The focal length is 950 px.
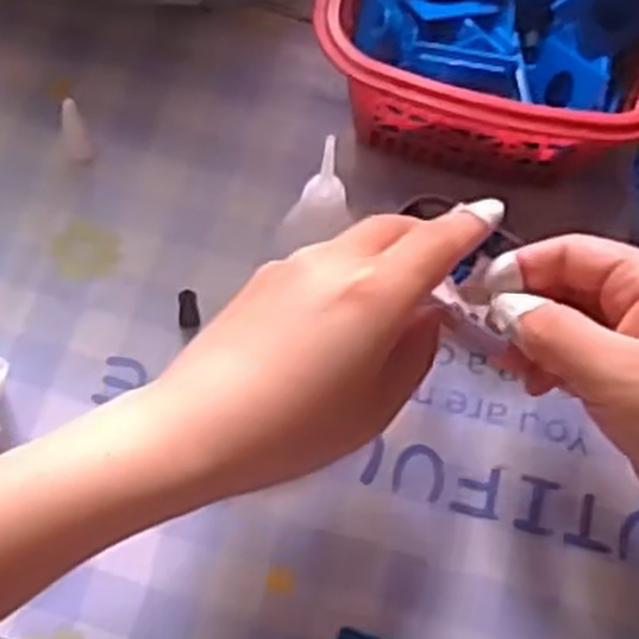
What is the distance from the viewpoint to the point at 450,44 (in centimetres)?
41.0

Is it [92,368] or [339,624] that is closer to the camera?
[339,624]

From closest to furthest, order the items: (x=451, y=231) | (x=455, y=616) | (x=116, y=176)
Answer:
(x=451, y=231), (x=455, y=616), (x=116, y=176)

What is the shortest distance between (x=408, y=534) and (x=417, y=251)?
12.1 centimetres

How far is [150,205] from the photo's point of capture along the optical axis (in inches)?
16.89

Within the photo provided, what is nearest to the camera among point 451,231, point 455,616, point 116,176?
point 451,231

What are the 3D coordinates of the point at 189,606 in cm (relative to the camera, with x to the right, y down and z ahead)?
(-4.9, 10.9, 35.6)

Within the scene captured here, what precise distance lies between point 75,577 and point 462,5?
0.28m

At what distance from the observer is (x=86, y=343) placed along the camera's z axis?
398 millimetres

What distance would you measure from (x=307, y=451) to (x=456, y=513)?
102mm

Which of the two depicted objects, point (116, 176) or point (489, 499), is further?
point (116, 176)

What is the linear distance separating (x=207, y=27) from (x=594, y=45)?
0.18 meters

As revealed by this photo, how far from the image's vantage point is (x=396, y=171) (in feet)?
1.45

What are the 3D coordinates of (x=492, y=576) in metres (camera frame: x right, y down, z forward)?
(0.065, 0.098, 0.370)

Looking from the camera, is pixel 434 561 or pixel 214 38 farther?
pixel 214 38

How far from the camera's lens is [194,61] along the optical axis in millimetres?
469

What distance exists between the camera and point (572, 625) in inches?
14.41

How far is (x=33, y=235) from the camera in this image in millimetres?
417

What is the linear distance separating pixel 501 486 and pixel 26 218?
0.23m

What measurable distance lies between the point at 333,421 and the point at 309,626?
9.9cm

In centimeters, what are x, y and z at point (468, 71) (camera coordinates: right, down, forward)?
(6.1, -10.3, 40.7)

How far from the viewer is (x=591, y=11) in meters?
0.41

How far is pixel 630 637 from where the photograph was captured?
1.202ft
